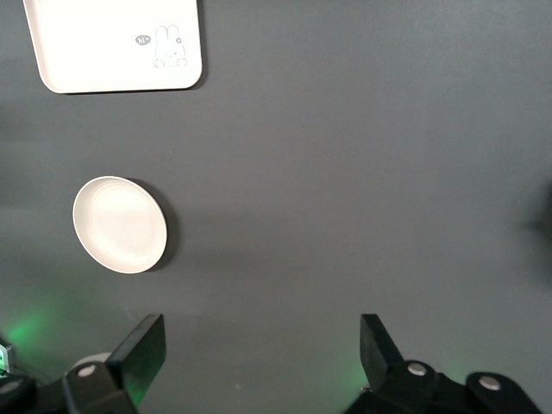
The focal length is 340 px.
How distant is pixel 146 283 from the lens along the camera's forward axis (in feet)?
2.28

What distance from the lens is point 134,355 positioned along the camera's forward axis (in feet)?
0.40

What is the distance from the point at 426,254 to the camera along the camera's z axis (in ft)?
1.89

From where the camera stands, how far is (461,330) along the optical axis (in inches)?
23.83

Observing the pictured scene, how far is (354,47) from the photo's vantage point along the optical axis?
503 mm

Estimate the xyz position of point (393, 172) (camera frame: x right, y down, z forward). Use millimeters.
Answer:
(189, -58, 547)

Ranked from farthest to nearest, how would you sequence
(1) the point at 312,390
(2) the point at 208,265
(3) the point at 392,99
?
(1) the point at 312,390, (2) the point at 208,265, (3) the point at 392,99

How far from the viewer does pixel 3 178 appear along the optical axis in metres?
0.68

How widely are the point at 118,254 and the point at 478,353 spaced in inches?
28.39

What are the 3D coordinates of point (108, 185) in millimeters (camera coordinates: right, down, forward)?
(-323, -44, 631)

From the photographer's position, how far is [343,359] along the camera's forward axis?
665 mm

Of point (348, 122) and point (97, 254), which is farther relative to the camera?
point (97, 254)

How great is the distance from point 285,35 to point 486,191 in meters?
0.40

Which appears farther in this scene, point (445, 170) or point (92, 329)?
point (92, 329)

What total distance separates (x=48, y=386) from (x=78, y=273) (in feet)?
2.34

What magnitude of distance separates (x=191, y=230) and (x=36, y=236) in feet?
1.17

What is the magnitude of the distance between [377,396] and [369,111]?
0.50 meters

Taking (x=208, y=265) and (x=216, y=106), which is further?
(x=208, y=265)

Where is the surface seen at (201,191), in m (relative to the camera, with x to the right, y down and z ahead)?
(-0.141, -0.032, 0.613)

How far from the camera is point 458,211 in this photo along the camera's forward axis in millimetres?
547

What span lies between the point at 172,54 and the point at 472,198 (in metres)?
0.55

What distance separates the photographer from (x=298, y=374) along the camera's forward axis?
695 mm

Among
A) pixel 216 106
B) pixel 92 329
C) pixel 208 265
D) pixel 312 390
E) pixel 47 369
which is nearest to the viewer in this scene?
pixel 216 106
